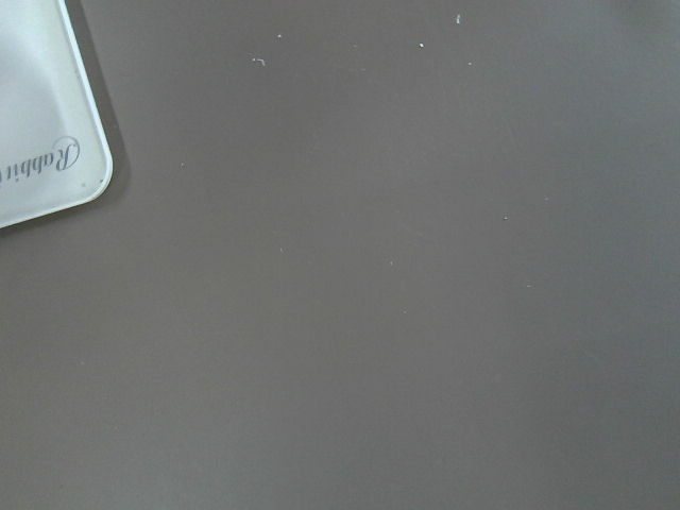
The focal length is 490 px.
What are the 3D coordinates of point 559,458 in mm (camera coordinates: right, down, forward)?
(183, 168, 413)

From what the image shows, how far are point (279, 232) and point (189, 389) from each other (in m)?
0.160

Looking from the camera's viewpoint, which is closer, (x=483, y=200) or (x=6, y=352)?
(x=483, y=200)

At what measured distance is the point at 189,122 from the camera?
0.418 metres

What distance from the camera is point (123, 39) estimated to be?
1.371ft

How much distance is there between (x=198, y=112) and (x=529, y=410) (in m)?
0.374

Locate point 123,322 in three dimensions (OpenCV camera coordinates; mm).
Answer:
(-191, 57, 435)

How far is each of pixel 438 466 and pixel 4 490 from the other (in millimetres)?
398

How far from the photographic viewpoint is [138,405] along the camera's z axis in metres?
0.439

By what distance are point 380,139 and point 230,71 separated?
138 millimetres

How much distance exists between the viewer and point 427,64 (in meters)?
0.400

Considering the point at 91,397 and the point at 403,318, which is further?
the point at 91,397

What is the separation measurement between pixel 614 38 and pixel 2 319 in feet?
1.873

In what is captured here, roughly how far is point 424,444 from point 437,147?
0.822 feet

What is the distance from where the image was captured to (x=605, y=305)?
1.319 ft

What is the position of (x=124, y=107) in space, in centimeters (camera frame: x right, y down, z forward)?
(-18.4, -12.8, 42.1)

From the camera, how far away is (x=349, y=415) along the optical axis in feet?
1.394

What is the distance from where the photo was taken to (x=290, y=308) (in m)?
0.422

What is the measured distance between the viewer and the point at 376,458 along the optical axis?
426 mm

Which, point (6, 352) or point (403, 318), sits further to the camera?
point (6, 352)

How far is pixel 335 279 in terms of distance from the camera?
0.418 metres
